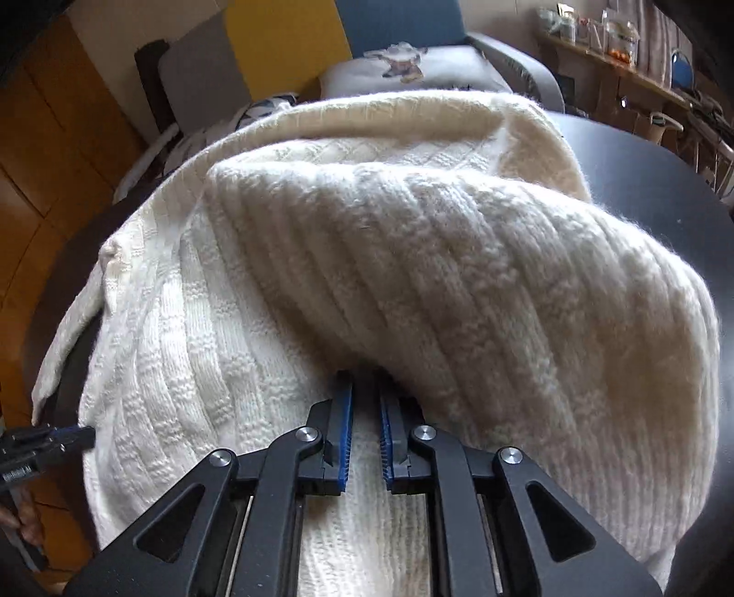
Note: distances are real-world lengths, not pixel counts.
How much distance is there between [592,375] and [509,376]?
0.110 feet

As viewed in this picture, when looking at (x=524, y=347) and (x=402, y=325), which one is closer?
(x=524, y=347)

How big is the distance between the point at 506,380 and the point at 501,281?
3.4cm

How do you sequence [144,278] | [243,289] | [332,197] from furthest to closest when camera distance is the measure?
[144,278], [243,289], [332,197]

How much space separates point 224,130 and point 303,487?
90.2 cm

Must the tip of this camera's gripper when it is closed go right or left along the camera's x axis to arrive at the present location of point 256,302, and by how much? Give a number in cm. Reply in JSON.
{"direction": "left", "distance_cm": 5.5}

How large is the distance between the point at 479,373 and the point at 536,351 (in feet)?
0.071

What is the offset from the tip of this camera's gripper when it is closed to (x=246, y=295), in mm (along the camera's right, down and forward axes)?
(-62, -43, 12)

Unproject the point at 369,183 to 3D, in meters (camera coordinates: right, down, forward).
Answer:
(0.003, -0.051, 0.106)

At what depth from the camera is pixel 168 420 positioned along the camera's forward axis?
114 millimetres

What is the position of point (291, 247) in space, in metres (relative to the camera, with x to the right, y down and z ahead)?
(-0.032, -0.029, 0.127)

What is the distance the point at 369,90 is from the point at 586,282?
0.731 meters

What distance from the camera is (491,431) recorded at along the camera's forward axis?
0.290ft

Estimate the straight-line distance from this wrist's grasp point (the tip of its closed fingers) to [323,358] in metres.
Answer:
0.024

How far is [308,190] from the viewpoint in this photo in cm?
11.8

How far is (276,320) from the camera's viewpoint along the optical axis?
0.133 meters

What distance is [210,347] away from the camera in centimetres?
12.9

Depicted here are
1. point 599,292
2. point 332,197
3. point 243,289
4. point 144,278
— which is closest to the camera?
point 599,292

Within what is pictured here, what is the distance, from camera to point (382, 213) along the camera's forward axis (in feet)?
0.331

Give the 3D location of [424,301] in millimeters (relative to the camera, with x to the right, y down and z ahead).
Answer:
(22, -3, 97)

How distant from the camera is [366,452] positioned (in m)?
0.100

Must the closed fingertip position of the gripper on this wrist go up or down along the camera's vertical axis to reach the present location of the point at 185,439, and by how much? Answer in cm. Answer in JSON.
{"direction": "down", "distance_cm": 3.0}

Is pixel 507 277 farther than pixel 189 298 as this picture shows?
No

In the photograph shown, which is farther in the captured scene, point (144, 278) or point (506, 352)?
point (144, 278)

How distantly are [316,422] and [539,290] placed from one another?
87 millimetres

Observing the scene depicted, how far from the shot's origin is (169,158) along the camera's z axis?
27.39 inches

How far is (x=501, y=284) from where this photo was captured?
85mm
